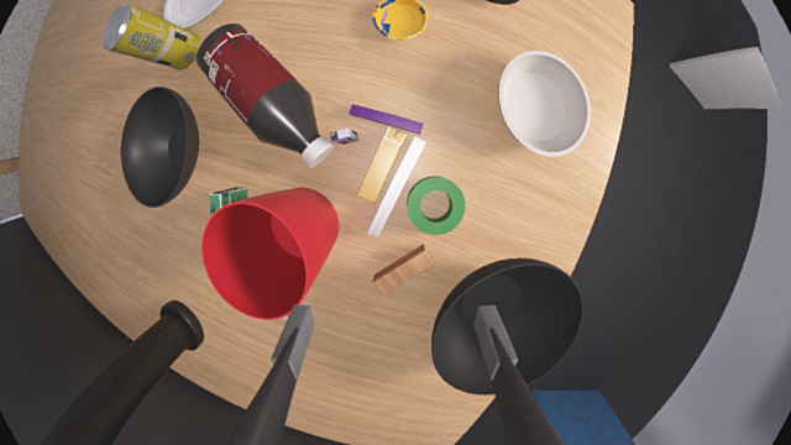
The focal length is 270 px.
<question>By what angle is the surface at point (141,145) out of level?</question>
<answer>55°.</answer>
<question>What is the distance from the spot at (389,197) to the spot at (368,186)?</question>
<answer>32 mm.</answer>
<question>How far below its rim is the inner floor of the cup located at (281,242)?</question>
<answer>118 mm.</answer>
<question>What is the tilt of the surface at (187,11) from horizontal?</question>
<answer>1°.</answer>
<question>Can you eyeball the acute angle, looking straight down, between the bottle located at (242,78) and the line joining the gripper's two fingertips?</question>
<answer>48°.</answer>
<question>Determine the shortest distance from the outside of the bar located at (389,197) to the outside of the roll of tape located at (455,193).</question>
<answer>9 mm.</answer>
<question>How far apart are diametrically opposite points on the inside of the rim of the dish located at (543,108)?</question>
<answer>101 mm.</answer>
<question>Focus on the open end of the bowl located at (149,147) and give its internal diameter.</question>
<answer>136 mm.</answer>
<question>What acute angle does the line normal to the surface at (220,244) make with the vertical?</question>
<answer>89°.</answer>
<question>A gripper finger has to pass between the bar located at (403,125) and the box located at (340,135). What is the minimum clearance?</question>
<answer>16 mm.</answer>
